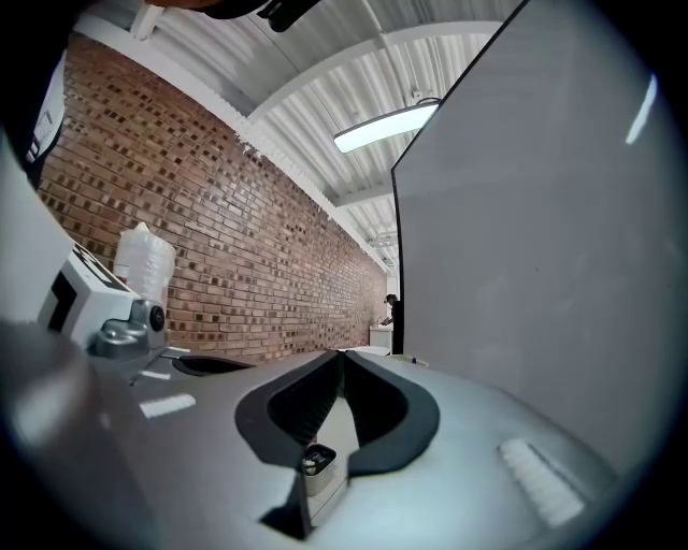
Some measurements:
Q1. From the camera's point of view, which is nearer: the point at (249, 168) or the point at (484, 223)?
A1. point at (484, 223)

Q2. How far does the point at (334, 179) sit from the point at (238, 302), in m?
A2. 2.13

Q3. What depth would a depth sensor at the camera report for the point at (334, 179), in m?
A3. 2.28

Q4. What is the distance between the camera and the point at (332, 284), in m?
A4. 2.32

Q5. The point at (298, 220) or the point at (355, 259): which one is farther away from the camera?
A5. point at (355, 259)

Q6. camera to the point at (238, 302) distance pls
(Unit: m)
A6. 1.08

